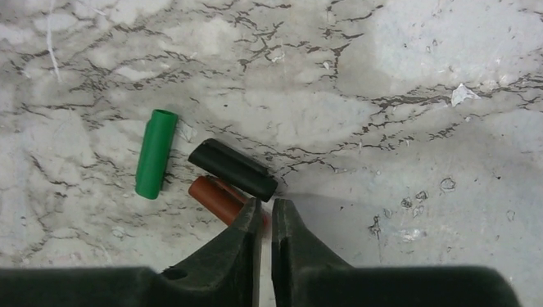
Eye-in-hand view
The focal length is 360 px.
Along the viewing direction, how far away is the spot at pixel x=510, y=197? Answer in a sentence.
The spot at pixel x=510, y=197 sits about 14.2 cm away.

depth from camera for the spot at pixel x=498, y=262
Tell me briefly.
Estimated at 14.7 cm.

Estimate how far from the lens the spot at pixel x=99, y=242 is. Answer in a sentence.
I'd estimate 19.4 cm.

How much is the distance from the spot at pixel x=523, y=232 to the spot at pixel x=439, y=260? Answer in a sentence.
I'd say 3.6 cm.

